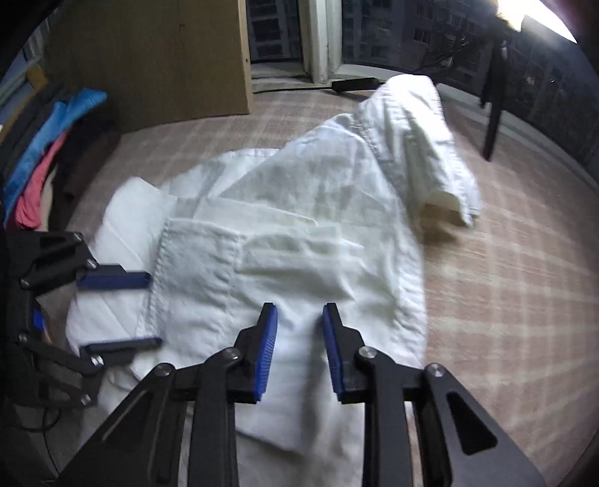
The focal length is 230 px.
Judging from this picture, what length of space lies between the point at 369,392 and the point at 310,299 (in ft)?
0.220

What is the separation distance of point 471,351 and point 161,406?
0.177 metres

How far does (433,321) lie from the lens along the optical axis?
0.434 ft

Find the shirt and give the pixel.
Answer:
[300, 224]

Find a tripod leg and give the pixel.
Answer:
[494, 105]

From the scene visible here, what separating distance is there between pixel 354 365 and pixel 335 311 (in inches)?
1.45

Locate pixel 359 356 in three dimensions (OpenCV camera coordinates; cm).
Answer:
(2.1, 3.7, 7.3)

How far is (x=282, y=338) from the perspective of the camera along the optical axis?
117mm

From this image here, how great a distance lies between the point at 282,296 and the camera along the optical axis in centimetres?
12.5

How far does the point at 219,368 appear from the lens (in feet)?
0.217

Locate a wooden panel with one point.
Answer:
[150, 56]

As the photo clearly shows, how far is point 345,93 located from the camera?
0.276 metres

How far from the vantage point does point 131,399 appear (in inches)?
1.82

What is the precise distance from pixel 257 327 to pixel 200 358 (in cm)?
5.0

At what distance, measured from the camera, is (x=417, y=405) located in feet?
0.197

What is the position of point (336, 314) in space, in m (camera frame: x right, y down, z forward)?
(0.017, 0.030, 0.104)

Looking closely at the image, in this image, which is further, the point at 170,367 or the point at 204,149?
the point at 204,149

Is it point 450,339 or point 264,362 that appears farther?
point 450,339

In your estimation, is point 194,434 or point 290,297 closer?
point 194,434

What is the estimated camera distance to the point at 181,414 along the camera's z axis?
56 mm
